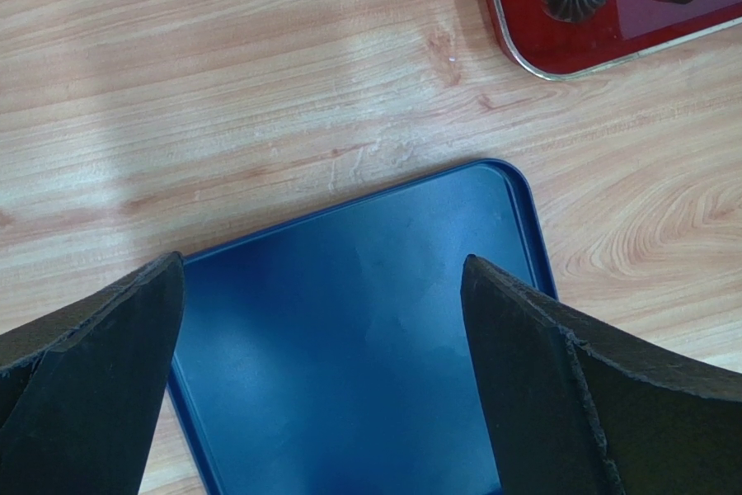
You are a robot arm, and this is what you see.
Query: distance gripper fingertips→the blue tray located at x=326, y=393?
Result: About 13.2 centimeters.
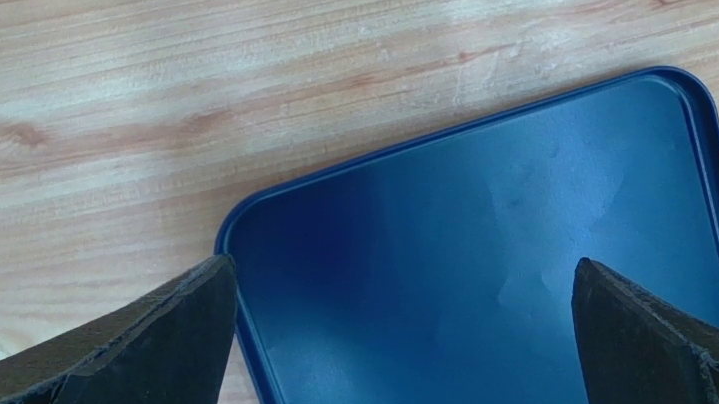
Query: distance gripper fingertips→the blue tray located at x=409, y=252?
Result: About 8.7 centimeters.
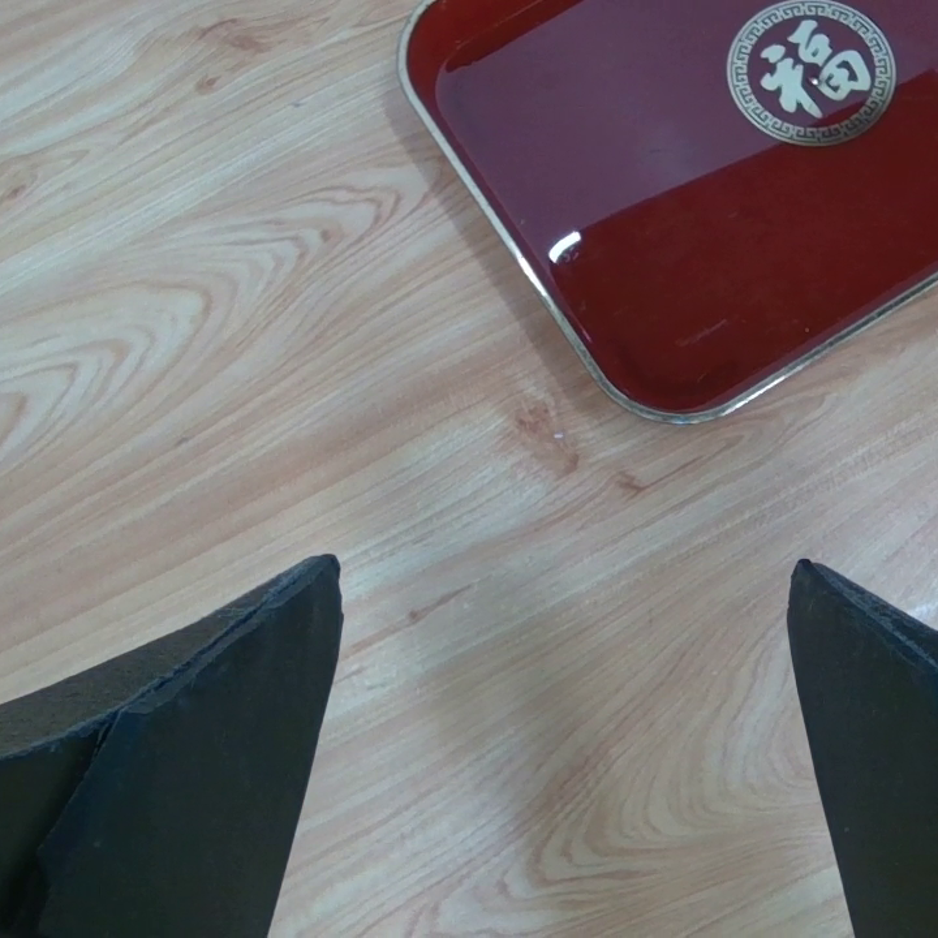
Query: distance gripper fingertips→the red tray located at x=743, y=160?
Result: About 18.5 centimeters.
